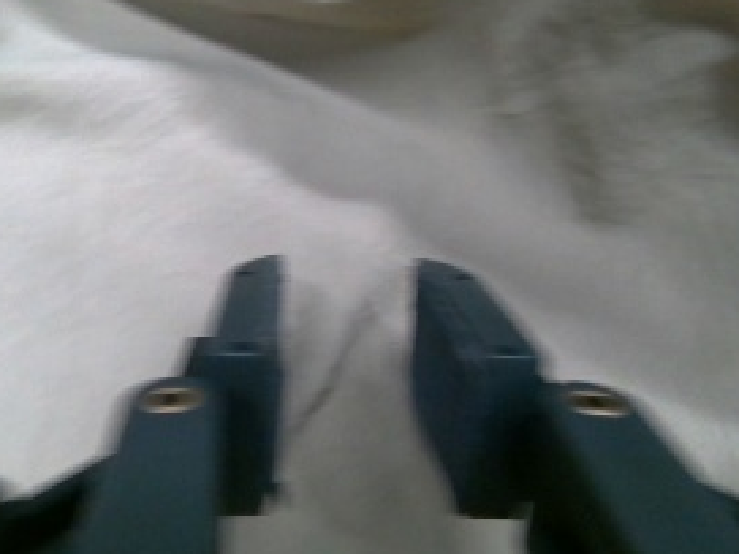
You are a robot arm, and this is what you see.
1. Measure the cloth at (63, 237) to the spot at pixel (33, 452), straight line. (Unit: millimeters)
47 mm
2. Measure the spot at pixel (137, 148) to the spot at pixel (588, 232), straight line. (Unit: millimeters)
105 mm
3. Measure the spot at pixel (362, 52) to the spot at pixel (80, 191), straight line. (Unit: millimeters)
79 mm
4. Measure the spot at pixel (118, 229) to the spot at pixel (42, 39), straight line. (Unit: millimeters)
69 mm
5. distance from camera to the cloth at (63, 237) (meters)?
0.122 m
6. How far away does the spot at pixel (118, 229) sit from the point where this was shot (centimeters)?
12.6 cm
